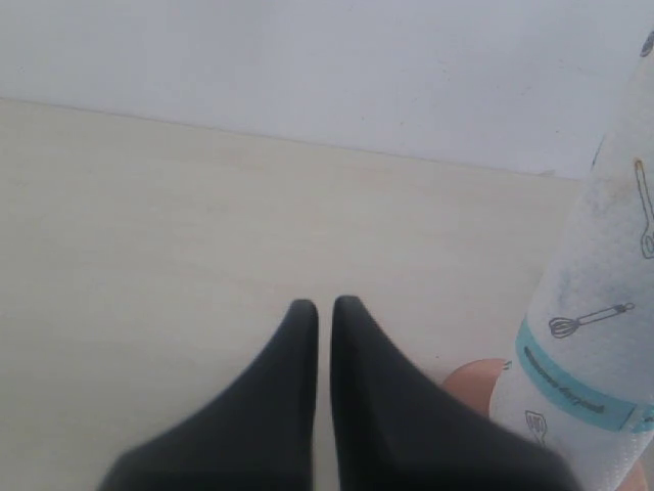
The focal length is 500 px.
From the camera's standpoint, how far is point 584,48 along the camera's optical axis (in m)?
0.599

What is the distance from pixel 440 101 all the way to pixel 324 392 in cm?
42.3

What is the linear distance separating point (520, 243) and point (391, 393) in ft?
1.651

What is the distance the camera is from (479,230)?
547 mm

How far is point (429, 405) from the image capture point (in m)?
0.071

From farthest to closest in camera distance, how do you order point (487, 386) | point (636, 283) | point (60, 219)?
point (60, 219), point (487, 386), point (636, 283)

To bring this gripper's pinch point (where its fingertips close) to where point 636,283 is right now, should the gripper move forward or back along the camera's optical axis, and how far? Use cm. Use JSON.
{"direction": "forward", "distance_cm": 4.1}

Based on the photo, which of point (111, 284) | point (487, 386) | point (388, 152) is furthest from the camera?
point (388, 152)

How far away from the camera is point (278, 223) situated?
1.641ft

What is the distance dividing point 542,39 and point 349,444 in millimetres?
620

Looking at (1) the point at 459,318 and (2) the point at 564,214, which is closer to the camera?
(1) the point at 459,318

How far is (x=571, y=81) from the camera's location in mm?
621

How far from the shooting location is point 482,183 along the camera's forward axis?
653 millimetres

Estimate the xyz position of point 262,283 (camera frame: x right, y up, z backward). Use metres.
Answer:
(-0.053, -0.051, -0.419)

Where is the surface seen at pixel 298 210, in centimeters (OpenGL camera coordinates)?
(-2.8, 1.3, -52.7)

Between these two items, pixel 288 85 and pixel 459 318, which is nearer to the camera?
pixel 459 318

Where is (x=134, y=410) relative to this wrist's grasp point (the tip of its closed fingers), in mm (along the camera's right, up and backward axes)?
(-116, -81, -184)

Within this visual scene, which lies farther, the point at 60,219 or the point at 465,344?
the point at 60,219

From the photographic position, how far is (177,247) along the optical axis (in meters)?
0.442

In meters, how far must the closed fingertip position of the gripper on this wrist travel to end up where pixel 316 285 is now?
0.309

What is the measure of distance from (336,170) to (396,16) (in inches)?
7.45

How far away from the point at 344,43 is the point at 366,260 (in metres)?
0.281

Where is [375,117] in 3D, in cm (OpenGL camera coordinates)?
(6.5, 13.6, -65.2)

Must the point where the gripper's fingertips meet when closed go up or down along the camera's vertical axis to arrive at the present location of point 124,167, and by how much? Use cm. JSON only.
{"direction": "up", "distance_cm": 9.1}

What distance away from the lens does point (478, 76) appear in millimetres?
619

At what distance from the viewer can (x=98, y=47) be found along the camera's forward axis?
24.01 inches

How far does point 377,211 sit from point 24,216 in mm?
339
